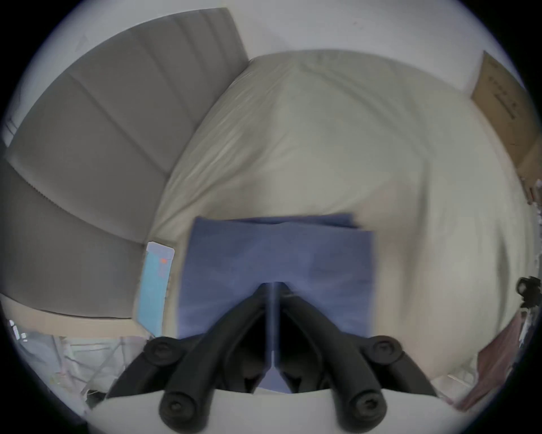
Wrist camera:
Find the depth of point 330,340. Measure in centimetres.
4.9cm.
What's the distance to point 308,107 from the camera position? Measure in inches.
11.9in.
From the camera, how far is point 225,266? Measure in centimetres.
18.6cm.
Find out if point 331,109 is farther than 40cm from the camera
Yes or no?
No.
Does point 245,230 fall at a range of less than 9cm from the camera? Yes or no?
No.
